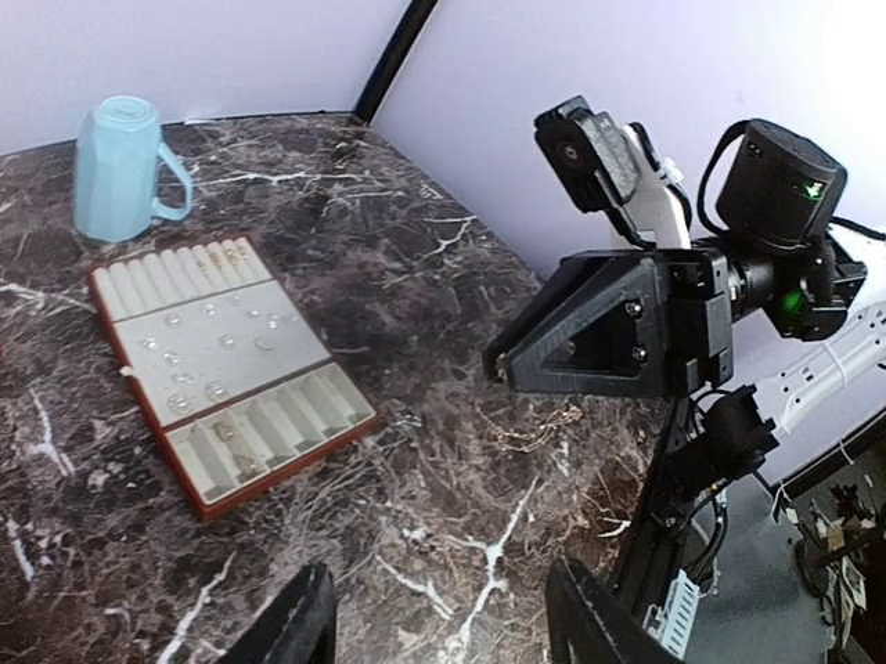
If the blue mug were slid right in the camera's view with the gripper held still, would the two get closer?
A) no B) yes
B) yes
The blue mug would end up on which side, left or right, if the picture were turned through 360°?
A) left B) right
A) left
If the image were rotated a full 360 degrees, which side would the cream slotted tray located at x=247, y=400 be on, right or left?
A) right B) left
B) left
